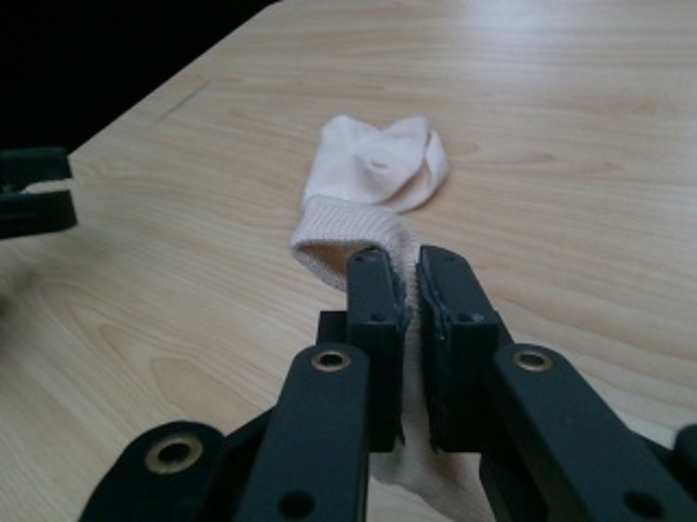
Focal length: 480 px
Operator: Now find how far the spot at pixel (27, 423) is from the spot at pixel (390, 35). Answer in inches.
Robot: about 17.2 in
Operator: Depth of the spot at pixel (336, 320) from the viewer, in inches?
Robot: about 3.5 in
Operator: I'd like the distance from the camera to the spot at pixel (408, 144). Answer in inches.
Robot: about 11.9 in
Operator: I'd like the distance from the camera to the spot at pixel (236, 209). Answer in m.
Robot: about 0.349 m
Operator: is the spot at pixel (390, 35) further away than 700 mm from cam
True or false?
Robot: false
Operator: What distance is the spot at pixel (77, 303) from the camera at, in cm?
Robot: about 33.2 cm
